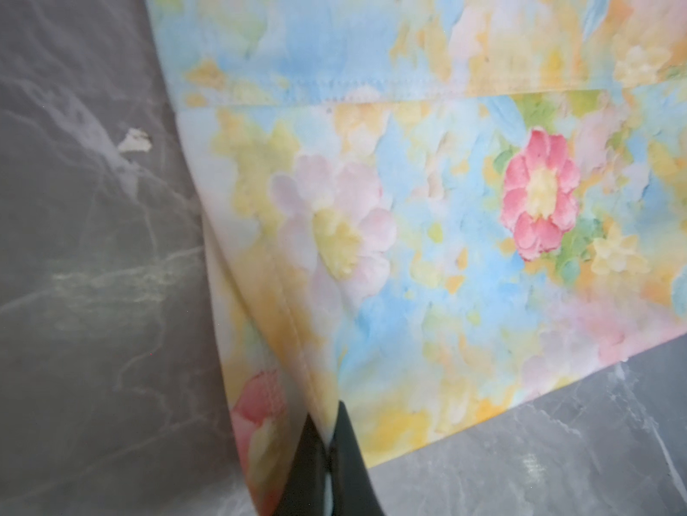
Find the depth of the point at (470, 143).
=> Looks like 4.4 in.
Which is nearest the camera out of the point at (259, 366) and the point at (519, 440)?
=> The point at (259, 366) is nearer the lens.
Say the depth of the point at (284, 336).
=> That's 3.6 in.
